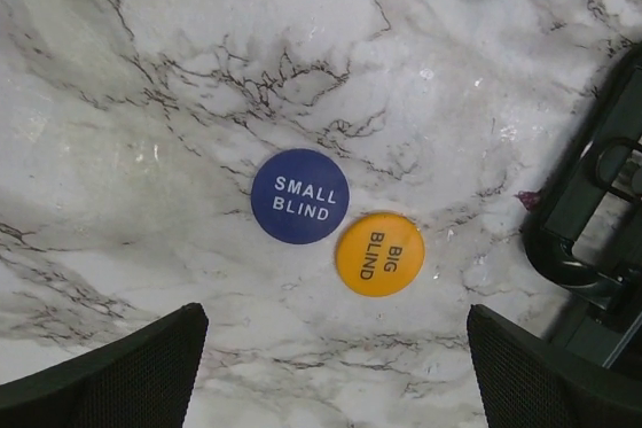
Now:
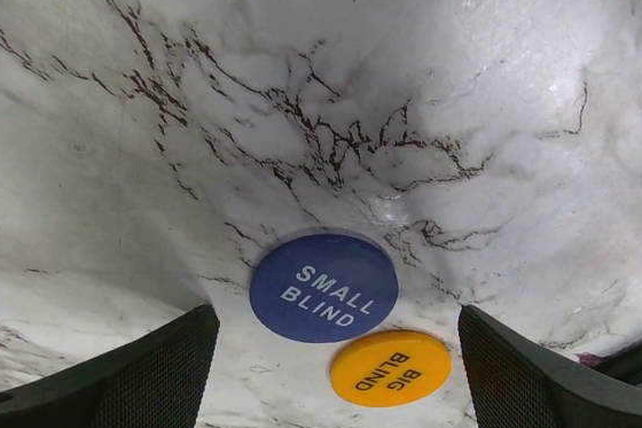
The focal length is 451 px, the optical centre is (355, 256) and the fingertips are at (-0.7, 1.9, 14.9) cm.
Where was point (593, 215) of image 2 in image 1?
[439, 76]
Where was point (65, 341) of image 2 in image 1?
[157, 300]
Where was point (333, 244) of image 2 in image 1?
[289, 158]
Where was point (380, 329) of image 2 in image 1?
[353, 220]
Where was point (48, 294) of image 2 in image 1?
[138, 260]
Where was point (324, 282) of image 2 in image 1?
[295, 186]
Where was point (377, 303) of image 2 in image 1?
[336, 192]
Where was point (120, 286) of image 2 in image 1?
[177, 238]
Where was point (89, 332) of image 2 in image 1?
[169, 286]
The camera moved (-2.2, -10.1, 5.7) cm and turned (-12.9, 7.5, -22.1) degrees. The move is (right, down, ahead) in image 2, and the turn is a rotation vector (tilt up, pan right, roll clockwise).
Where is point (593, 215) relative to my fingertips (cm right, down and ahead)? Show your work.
Match in image 1: (439, 76)
Lens distortion: small
Corrected for the turn = (439, 76) rotated by (12.9, -7.5, 22.1) degrees = (473, -6)
Shift in y = -6 - 215 = -221 px
Pixels from centre = -6 - 256 = -262 px
Depth = (focal length * move down - pixels from centre * move ahead) / shift = (451 * (-10.1) - (-262) * 5.7) / (-221) = (-4555.1 - (-1493.4)) / (-221) = -3061.7 / (-221) = 13.9 cm
Right of the camera = (x - centre x) * depth / focal length = (593 - 355) * 13.9 / 451 = 7.3 cm
Down from the camera = (y - centre y) * depth / focal length = (215 - 256) * 13.9 / 451 = -1.3 cm
Offset = (right, down, depth) - fingertips = (7.3, -1.3, 13.9) - (-0.7, 1.9, 14.9) = (8.0, -3.2, -1.0) cm
Between the fingers? no
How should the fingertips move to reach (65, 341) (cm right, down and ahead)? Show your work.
Match in image 1: (157, 300)
Lens distortion: small
Corrected for the turn = (157, 300) rotated by (12.9, -7.5, 22.1) degrees = (95, 102)
Shift in y = 102 - 341 = -239 px
Pixels from centre = 102 - 256 = -154 px
Depth = (focal length * move down - pixels from centre * move ahead) / shift = (451 * (-10.1) - (-154) * 5.7) / (-239) = (-4555.1 - (-877.8)) / (-239) = -3677.3 / (-239) = 15.4 cm
Right of the camera = (x - centre x) * depth / focal length = (65 - 355) * 15.4 / 451 = -9.9 cm
Down from the camera = (y - centre y) * depth / focal length = (341 - 256) * 15.4 / 451 = 2.9 cm
Offset = (right, down, depth) - fingertips = (-9.9, 2.9, 15.4) - (-0.7, 1.9, 14.9) = (-9.2, 1.0, 0.5) cm
Between the fingers? no
